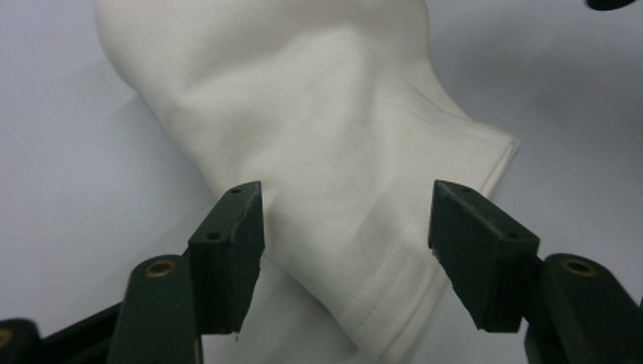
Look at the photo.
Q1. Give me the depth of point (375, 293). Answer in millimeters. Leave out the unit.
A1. 103

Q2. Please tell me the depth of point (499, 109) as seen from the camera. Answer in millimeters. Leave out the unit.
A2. 194

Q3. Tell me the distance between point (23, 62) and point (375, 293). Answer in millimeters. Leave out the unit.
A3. 212

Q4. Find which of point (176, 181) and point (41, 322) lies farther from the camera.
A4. point (176, 181)

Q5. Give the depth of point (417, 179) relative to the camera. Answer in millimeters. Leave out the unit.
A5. 136

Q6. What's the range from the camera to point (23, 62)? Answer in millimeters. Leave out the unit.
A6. 173

